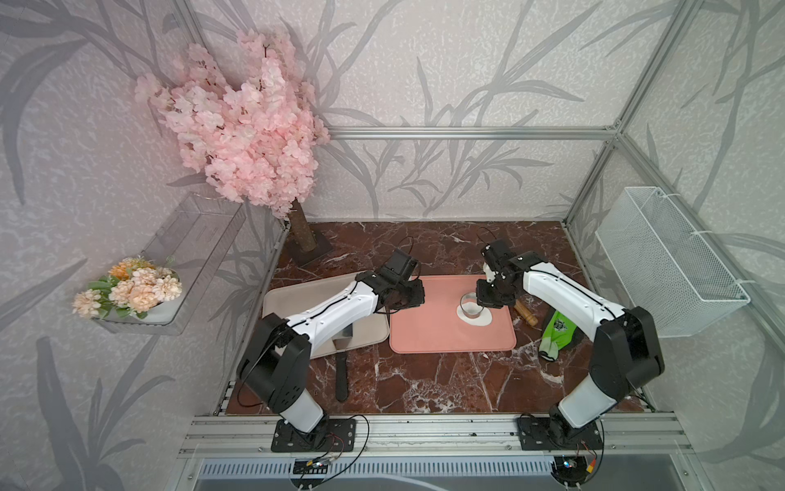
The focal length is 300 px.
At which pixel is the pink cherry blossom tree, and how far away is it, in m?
(257, 138), 0.700 m
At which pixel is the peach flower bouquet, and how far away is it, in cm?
(135, 287), 50.3 cm
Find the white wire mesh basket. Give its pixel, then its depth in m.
(684, 290), 0.609 m
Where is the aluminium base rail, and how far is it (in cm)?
(207, 435), 76.6 cm
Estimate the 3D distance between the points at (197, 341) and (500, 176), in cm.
108.3
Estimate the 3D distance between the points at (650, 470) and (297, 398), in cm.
83.6
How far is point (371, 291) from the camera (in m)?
0.600
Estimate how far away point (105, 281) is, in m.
0.504
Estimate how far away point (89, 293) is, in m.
0.470
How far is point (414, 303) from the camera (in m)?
0.771
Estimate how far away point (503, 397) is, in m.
0.812
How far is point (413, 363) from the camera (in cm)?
87.2
